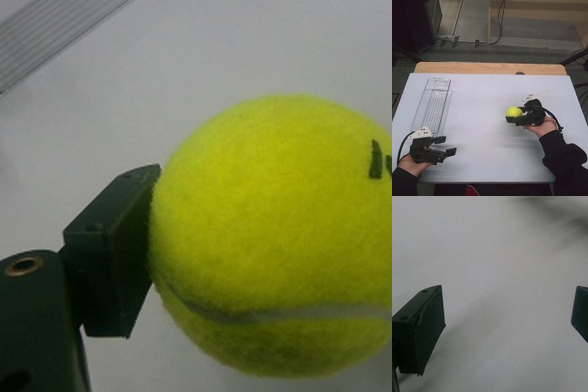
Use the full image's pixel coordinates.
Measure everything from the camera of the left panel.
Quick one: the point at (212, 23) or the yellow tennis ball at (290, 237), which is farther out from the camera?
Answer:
the point at (212, 23)
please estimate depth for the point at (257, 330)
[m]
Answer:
approx. 0.064 m
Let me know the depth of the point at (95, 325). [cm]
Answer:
approx. 8.0 cm
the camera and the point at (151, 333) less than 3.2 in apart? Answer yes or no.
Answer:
no
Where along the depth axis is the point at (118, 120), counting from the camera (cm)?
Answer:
approx. 24.4 cm
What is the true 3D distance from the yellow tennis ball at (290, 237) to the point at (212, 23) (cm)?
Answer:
approx. 23.4 cm
